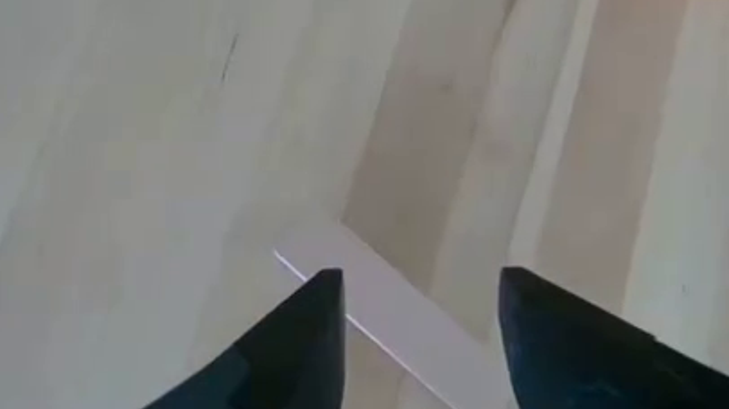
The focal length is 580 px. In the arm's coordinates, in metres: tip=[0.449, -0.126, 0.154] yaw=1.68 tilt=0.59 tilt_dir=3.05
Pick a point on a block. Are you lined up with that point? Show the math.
Block: at (385, 330)
Going straight down, the gripper lands at: (343, 319)
Gap right in the image ≈ 0.019 m
Gap up in the image ≈ -0.004 m
Image right, in the arm's axes = (cos(yaw), sin(yaw)) = (cos(1.68), sin(1.68)) = (-0.109, 0.994)
Image up, in the arm's axes = (-sin(yaw), cos(yaw)) = (-0.994, -0.109)
Move = gap right × image right + gap up × image up = 0.019 × (-0.109, 0.994) + (-0.004) × (-0.994, -0.109) = (0.002, 0.019) m
New position = tip + move = (0.449, -0.126) + (0.002, 0.019) = (0.451, -0.107) m
Length of the move = √(0.002² + 0.019²) = 0.019 m
Lined up (within 0.02 m)? 0.019 < 0.02, so yes
